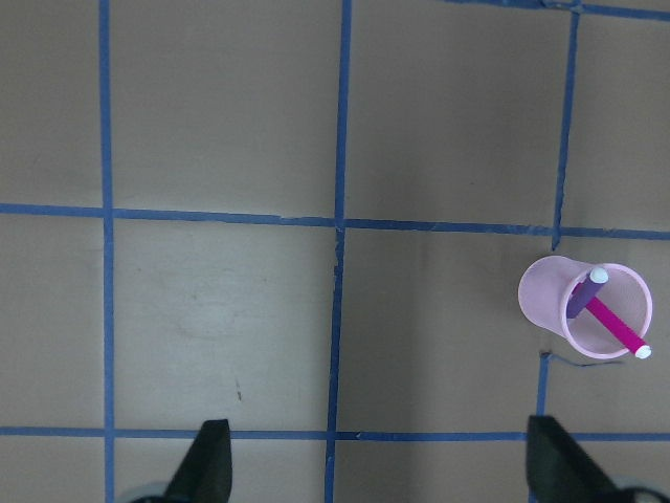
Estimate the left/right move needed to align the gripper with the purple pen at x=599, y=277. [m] Right 0.218 m
